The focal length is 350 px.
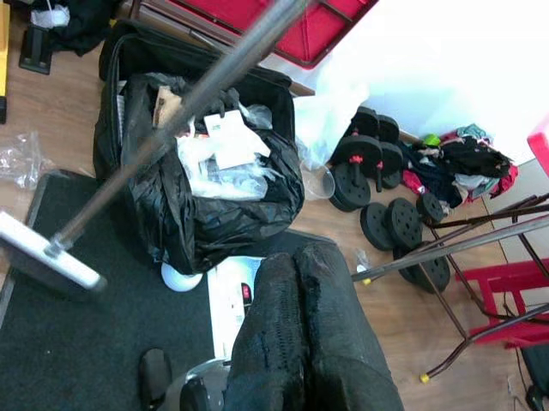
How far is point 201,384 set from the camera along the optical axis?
0.49 meters

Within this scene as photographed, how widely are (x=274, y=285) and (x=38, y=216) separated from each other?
819 millimetres

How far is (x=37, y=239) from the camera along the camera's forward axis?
55.5 cm

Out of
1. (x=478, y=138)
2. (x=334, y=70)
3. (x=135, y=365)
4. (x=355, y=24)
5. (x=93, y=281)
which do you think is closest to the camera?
(x=93, y=281)

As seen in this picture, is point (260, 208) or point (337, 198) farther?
point (337, 198)

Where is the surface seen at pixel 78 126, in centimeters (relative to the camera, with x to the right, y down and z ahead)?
(-49.4, -19.6, 84.3)

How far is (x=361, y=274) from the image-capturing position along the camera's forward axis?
30.14 inches

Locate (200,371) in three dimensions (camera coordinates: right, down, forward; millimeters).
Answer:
(-119, 253, 522)

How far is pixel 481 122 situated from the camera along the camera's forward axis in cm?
172.7

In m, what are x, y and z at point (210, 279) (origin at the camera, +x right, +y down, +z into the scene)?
(-0.176, 0.192, 0.891)

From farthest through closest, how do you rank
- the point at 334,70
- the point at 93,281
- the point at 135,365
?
the point at 334,70 → the point at 135,365 → the point at 93,281

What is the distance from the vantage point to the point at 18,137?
0.75 meters

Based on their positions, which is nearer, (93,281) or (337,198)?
(93,281)

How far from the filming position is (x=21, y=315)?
646 millimetres

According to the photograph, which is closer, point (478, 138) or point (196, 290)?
point (196, 290)

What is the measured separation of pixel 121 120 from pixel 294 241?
64.0 centimetres

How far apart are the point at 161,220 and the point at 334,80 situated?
0.84 meters

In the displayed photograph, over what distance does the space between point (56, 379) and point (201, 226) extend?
1.300 feet

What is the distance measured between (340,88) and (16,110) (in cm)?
95.0

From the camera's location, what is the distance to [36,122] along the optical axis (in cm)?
79.1

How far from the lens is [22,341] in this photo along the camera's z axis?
2.081 feet

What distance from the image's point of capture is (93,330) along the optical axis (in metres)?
0.70

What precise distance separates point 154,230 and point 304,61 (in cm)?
80.1
